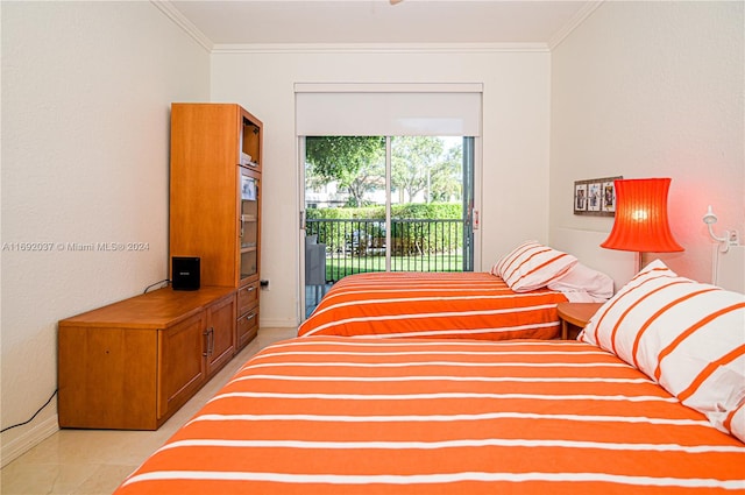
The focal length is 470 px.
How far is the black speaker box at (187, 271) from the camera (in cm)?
332.4
